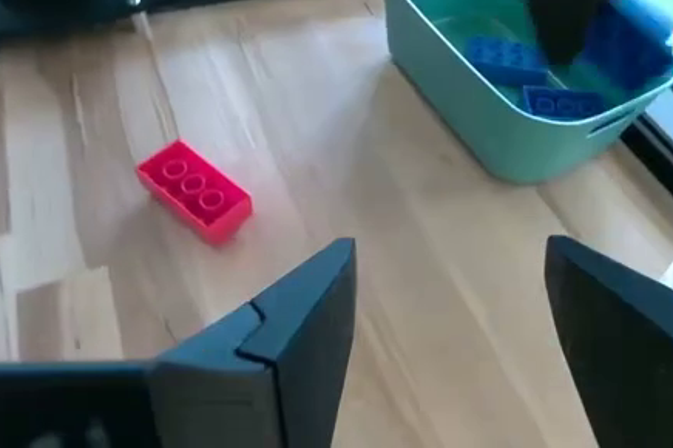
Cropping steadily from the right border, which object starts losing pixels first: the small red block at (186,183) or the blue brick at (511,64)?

the blue brick

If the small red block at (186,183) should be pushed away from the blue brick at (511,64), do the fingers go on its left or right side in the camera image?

right

